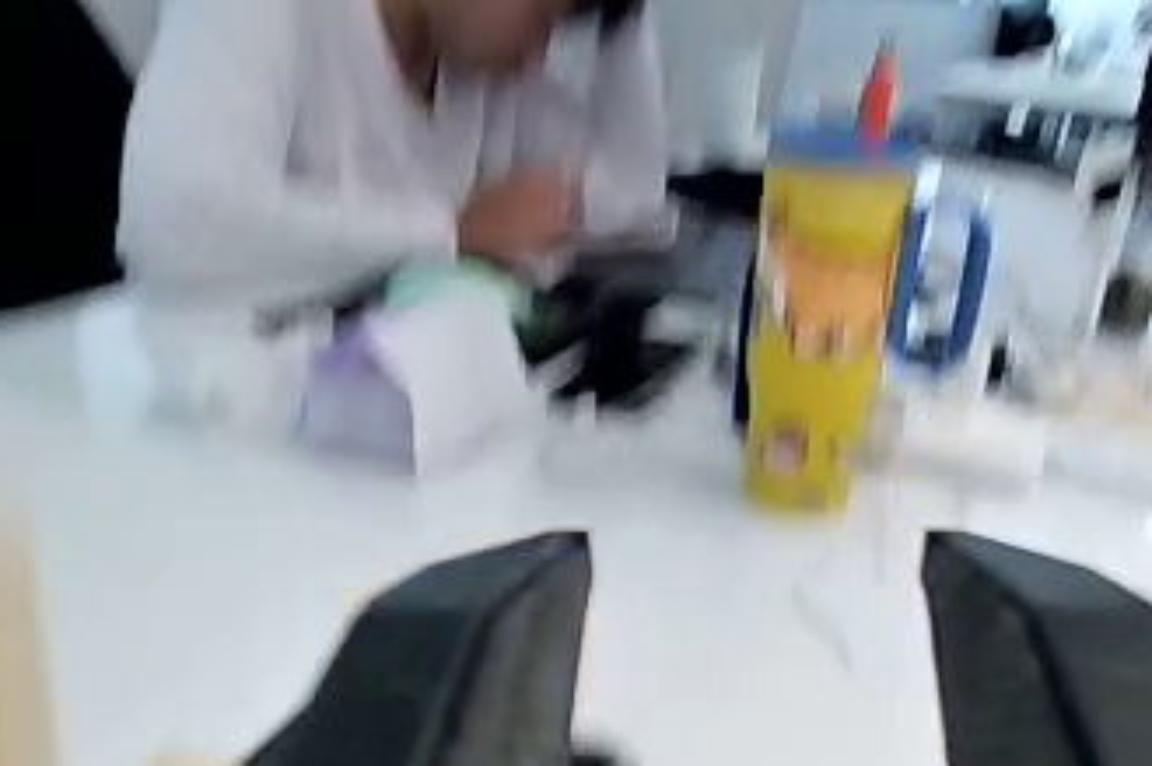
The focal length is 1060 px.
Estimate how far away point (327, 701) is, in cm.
6.6
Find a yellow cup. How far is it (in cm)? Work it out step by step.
Position in the image: (835, 204)
Edge pixels: (794, 507), (845, 147)
Size in the image = √((845 − 794)² + (507 − 147)²) = 364 px
Physical size ≈ 20.3 cm
Depth = focal length × physical size ÷ size in the image = 1060 × 20.3 ÷ 364 = 59.1 cm
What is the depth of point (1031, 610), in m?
0.073
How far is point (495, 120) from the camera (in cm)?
122.6
